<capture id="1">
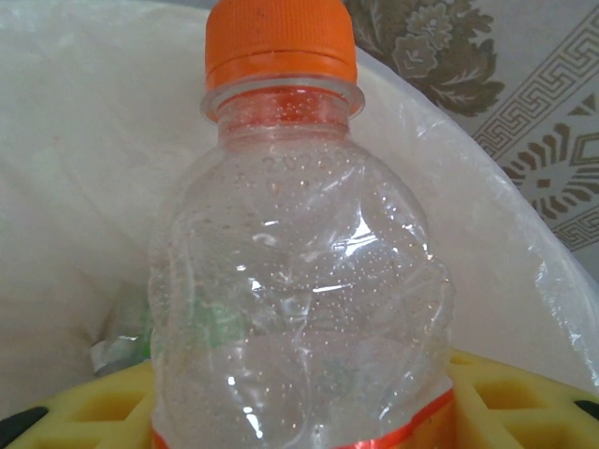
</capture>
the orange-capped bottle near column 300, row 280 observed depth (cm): 7
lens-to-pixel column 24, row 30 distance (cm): 11
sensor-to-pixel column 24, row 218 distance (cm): 17
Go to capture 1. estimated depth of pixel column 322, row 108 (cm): 8
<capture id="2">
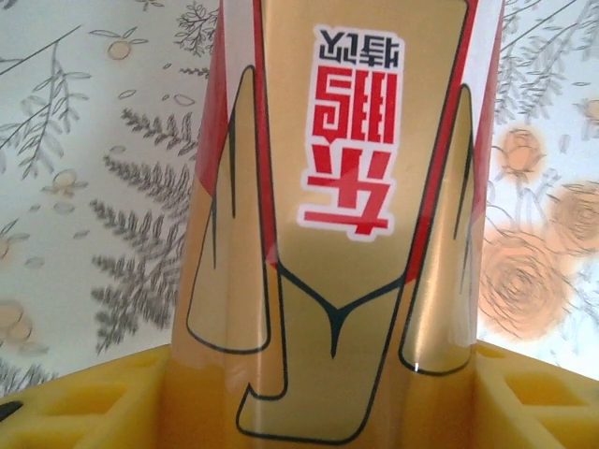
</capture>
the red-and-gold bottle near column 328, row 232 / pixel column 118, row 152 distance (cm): 11
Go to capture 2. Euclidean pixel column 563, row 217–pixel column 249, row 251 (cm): 15
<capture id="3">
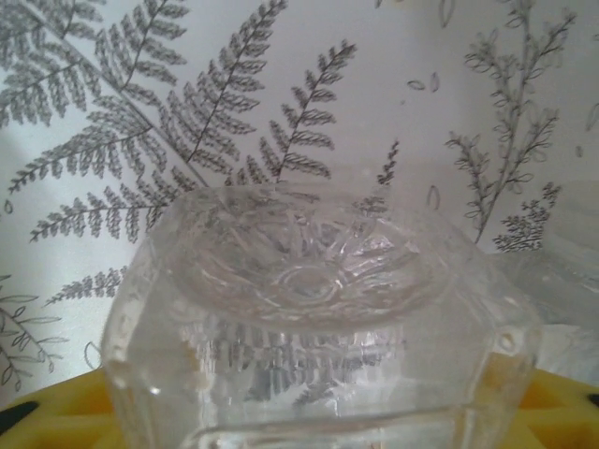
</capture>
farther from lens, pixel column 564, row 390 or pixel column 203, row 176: pixel column 203, row 176
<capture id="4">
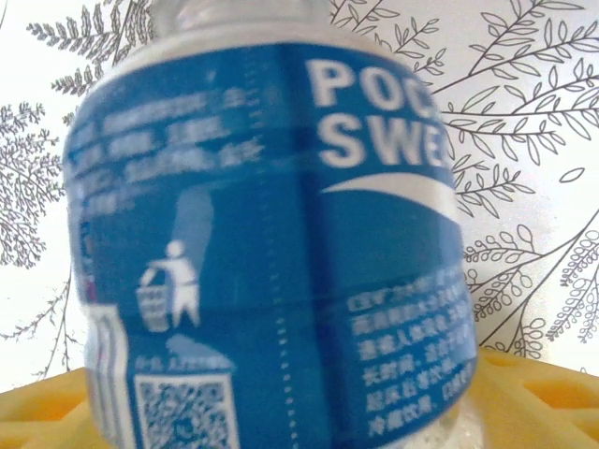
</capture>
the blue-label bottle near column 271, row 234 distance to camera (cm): 6
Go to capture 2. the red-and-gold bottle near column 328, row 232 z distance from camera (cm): 6
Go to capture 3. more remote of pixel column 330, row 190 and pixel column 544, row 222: pixel column 544, row 222
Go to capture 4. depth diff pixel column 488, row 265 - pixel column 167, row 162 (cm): 3
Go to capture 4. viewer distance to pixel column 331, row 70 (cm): 6
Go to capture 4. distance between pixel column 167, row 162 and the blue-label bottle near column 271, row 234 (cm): 2
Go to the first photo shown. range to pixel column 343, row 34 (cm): 8
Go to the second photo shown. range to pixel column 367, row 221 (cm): 6
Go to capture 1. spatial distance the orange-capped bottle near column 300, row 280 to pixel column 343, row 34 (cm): 5
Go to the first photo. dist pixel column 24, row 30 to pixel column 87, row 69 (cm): 2
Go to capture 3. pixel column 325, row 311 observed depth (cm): 11
